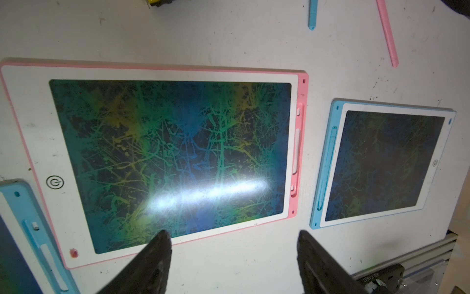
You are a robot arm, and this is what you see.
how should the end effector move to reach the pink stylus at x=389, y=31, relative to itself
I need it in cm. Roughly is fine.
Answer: 21 cm to the right / 12 cm up / 20 cm forward
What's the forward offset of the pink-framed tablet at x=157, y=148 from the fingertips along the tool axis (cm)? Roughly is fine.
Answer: 9 cm
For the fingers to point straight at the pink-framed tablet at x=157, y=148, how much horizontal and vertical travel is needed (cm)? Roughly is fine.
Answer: 8 cm to the left / 1 cm up
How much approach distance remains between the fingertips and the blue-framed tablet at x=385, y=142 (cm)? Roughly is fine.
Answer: 18 cm
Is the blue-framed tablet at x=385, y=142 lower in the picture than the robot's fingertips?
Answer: no
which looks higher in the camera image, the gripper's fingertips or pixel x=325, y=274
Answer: the gripper's fingertips
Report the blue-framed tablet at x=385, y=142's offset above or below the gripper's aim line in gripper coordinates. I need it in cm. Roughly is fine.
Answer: 3 cm down
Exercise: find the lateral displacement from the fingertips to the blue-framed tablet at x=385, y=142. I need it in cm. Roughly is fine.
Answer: 25 cm to the right
